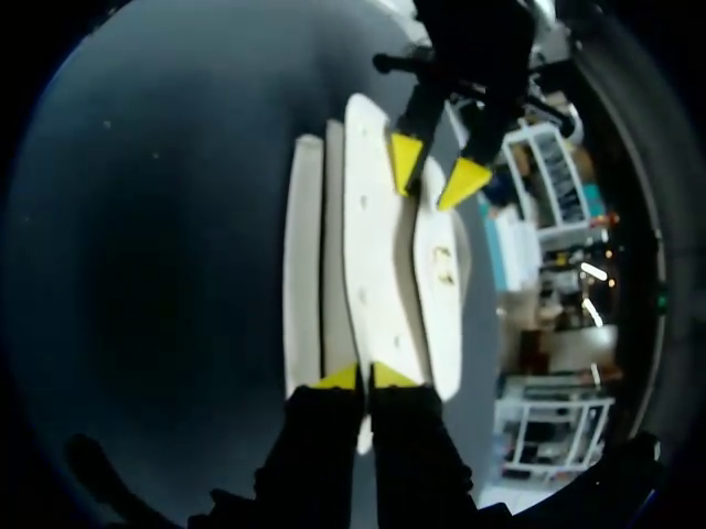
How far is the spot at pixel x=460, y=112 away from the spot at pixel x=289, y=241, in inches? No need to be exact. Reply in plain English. Straight-line distance, the spot at pixel x=460, y=112 to the spot at pixel x=289, y=241: 159 in.
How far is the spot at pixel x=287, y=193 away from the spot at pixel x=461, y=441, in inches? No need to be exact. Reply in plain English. Straight-line distance, the spot at pixel x=287, y=193 to the spot at pixel x=461, y=441: 16 in.
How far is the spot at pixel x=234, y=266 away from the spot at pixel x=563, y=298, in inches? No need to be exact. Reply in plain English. Straight-line distance, the spot at pixel x=234, y=266 to the spot at pixel x=563, y=298: 171 in.
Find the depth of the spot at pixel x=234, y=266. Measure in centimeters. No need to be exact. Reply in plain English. Measured from the camera, the spot at pixel x=234, y=266 is 12 cm away.
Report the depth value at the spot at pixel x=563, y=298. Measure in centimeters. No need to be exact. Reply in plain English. The spot at pixel x=563, y=298 lies at roughly 284 cm from the camera.
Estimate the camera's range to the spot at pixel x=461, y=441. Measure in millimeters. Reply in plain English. Relative to the camera, the spot at pixel x=461, y=441 sits at a depth of 284 mm.
